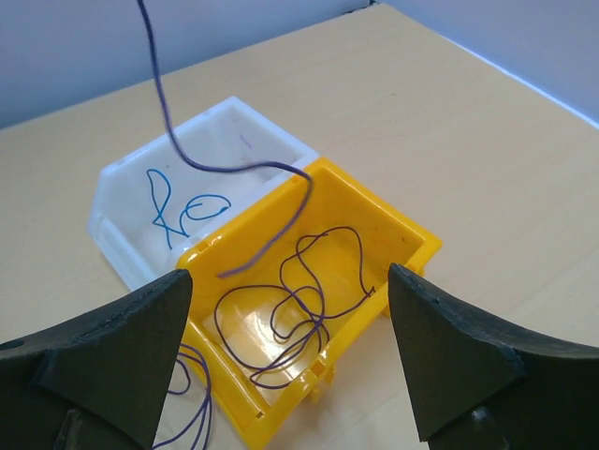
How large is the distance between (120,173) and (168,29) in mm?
331

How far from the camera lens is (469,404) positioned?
0.258ft

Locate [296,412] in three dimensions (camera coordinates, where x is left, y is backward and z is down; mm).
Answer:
(4, -264, 133)

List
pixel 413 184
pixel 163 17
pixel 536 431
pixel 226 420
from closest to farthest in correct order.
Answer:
1. pixel 536 431
2. pixel 226 420
3. pixel 413 184
4. pixel 163 17

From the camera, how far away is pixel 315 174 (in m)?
0.29

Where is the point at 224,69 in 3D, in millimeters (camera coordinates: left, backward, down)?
(110, -527, -226)

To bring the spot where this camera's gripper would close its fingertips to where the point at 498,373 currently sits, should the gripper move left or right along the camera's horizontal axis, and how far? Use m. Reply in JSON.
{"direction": "right", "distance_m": 0.041}

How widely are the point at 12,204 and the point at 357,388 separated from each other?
39.5cm

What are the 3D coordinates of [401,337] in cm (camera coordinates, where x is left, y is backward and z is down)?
(-3.6, -13.3, 4.0)

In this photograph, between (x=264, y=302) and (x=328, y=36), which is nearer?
(x=264, y=302)

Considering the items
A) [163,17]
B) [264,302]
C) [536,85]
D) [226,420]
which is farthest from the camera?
[163,17]

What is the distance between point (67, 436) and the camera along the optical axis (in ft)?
0.24

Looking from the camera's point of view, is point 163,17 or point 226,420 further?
point 163,17

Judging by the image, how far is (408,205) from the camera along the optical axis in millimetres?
372

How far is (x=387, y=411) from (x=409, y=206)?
0.630 ft

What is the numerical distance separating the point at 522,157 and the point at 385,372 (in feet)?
0.95

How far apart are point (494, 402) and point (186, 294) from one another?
0.11 meters

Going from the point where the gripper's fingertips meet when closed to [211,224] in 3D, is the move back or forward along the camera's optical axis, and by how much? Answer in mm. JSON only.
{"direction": "forward", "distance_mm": 117}

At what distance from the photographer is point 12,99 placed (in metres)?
0.49

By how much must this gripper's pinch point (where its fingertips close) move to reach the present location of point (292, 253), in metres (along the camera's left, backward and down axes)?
(0.003, -0.184, 0.004)

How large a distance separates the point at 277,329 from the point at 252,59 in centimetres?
41.3

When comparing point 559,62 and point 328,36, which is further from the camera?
point 328,36

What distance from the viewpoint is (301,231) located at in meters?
0.33

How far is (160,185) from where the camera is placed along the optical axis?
350 millimetres

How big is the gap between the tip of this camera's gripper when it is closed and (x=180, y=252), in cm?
13.0

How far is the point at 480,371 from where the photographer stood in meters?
0.07

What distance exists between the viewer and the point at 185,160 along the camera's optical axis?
0.36 meters
